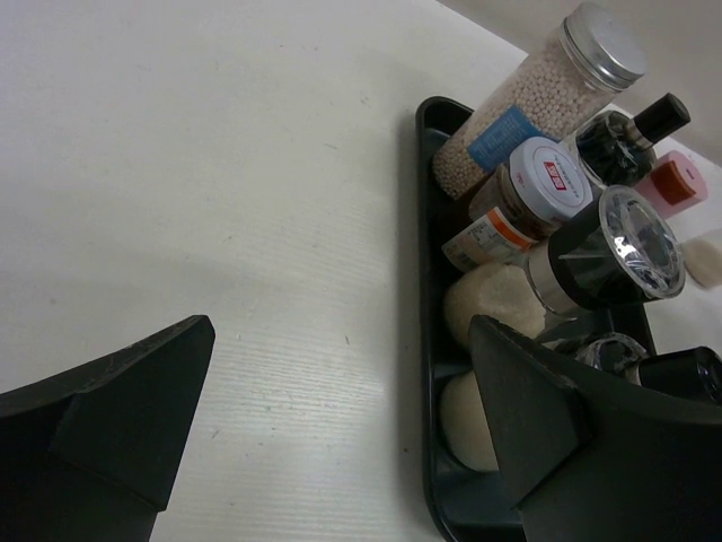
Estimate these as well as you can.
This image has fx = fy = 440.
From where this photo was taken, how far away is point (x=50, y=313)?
Around 0.205 m

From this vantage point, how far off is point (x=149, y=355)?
Around 0.108 m

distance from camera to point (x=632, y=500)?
Around 0.063 m

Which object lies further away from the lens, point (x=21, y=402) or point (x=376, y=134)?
Point (x=376, y=134)

